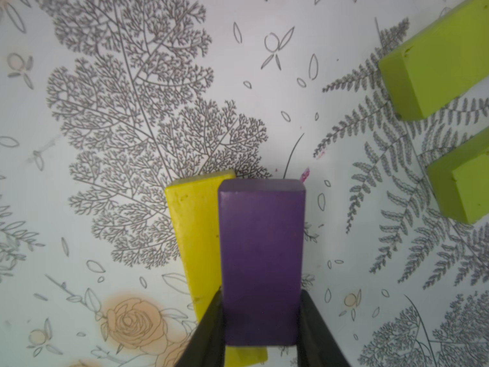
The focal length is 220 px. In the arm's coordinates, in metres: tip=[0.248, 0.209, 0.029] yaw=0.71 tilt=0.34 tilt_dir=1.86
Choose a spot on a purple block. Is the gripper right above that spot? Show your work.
Purple block: pixel (262, 262)
Spot straight below the gripper: (259, 303)
Offset right in the image ~ -0.001 m
Offset up in the image ~ 0.025 m
Image right, in the arm's axes = (cos(yaw), sin(yaw)) = (cos(0.71), sin(0.71)) = (0.758, 0.652)
Image up, in the arm's axes = (-sin(yaw), cos(yaw)) = (-0.652, 0.758)
Move = offset right * image right + offset up * image up = -0.001 * (0.758, 0.652) + 0.025 * (-0.652, 0.758) = (-0.017, 0.018) m
New position = tip + move = (0.248, 0.209) + (-0.017, 0.018) = (0.231, 0.227) m
Distance to move = sqrt((-0.017)**2 + 0.018**2) = 0.025 m
Lined up (within 0.02 m)? 0.025 >= 0.02, so no
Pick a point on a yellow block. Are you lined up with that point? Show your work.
Yellow block: pixel (194, 225)
Spot straight below the gripper: (259, 303)
Offset right in the image ~ -0.027 m
Offset up in the image ~ 0.033 m
Image right, in the arm's axes = (cos(yaw), sin(yaw)) = (cos(0.71), sin(0.71)) = (0.758, 0.652)
Image up, in the arm's axes = (-sin(yaw), cos(yaw)) = (-0.652, 0.758)
Move = offset right * image right + offset up * image up = -0.027 * (0.758, 0.652) + 0.033 * (-0.652, 0.758) = (-0.042, 0.007) m
New position = tip + move = (0.248, 0.209) + (-0.042, 0.007) = (0.206, 0.216) m
Distance to move = sqrt((-0.042)**2 + 0.007**2) = 0.043 m
Lined up (within 0.02 m)? 0.043 >= 0.02, so no
